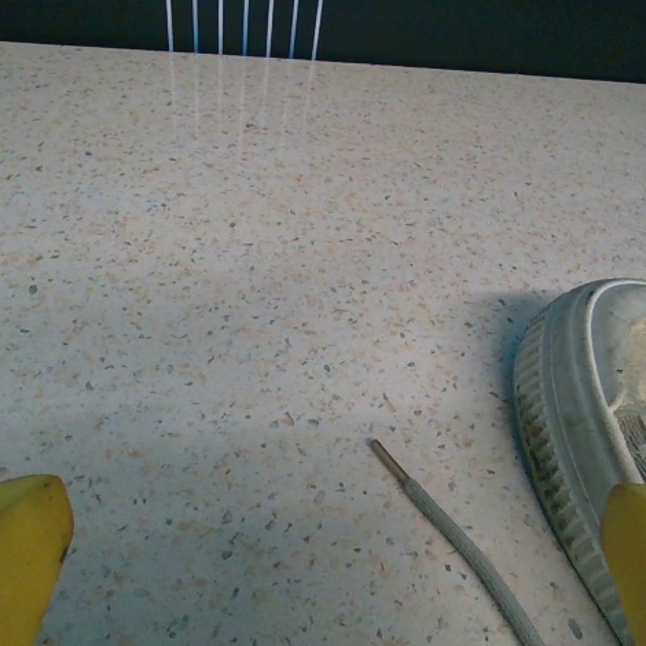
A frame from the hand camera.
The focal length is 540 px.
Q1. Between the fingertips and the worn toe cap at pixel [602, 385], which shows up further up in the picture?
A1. The worn toe cap at pixel [602, 385] is further up in the picture.

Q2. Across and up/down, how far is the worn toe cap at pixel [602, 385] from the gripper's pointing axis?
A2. You'd move 8.7 cm right and 2.6 cm down.

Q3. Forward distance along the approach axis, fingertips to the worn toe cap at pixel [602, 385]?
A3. 7.8 cm more.

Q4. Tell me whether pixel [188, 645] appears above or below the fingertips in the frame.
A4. In the frame, pixel [188, 645] is below the fingertips.

